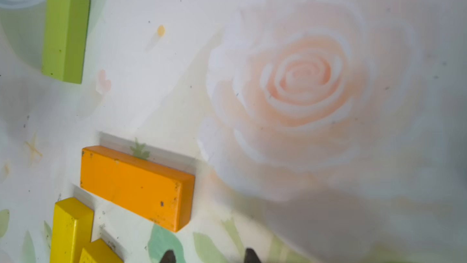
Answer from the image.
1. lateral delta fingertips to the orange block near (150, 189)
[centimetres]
3.5 cm left or so.
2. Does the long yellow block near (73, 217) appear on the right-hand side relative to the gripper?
No
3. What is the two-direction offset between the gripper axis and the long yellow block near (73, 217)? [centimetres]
In the tool frame, pointing the fingers straight at the long yellow block near (73, 217) calls for a shift of 10.4 cm left and 4.1 cm down.
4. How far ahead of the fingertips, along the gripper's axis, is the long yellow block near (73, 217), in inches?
The long yellow block near (73, 217) is 2.2 in ahead.
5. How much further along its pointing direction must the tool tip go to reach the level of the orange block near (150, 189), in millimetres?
37 mm along the approach axis.
